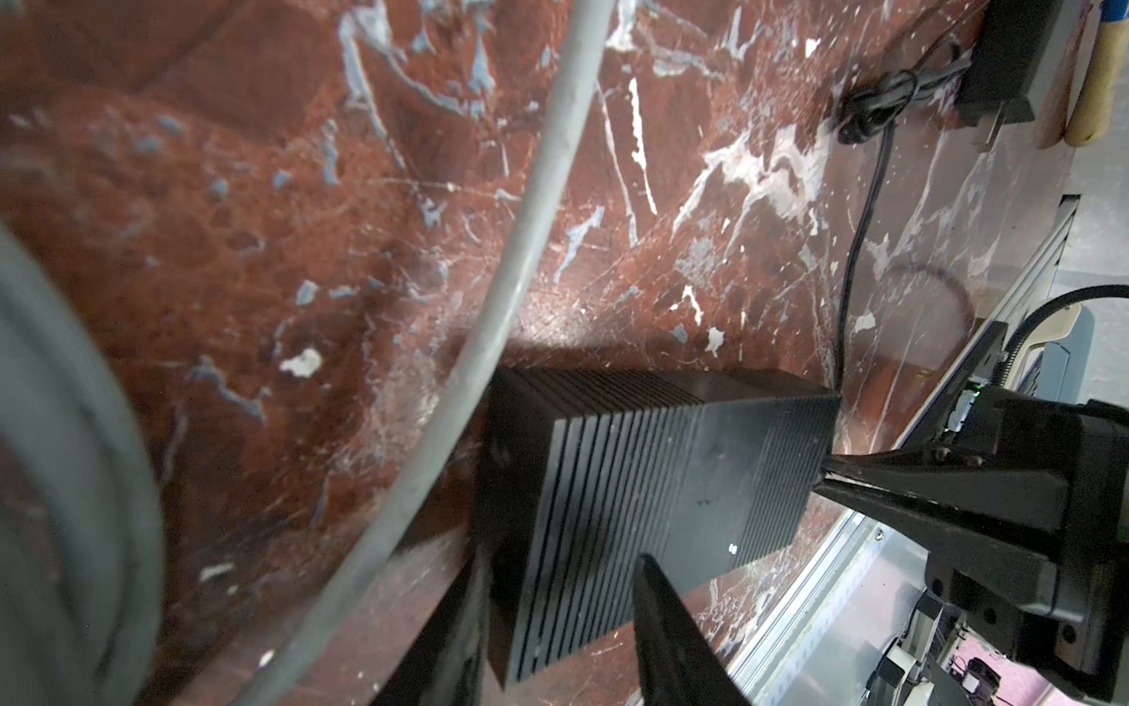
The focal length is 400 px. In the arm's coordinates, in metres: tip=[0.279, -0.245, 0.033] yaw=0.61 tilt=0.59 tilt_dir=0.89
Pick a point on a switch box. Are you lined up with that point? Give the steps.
Switch box: at (672, 477)
Where the gripper would land: (558, 581)
Gap right in the image ≈ 0.036 m
Gap up in the image ≈ 0.014 m
Image right, in the arm's axes = (cos(yaw), sin(yaw)) = (cos(0.61), sin(0.61)) = (0.820, 0.573)
Image up, in the arm's axes = (-sin(yaw), cos(yaw)) = (-0.573, 0.820)
Move = gap right * image right + gap up * image up = 0.036 * (0.820, 0.573) + 0.014 * (-0.573, 0.820) = (0.021, 0.032) m
New position = tip + move = (0.279, -0.245) + (0.021, 0.032) = (0.300, -0.213) m
Length of the move = sqrt(0.021^2 + 0.032^2) = 0.038 m
Lined up (within 0.02 m)? 0.038 >= 0.02, so no
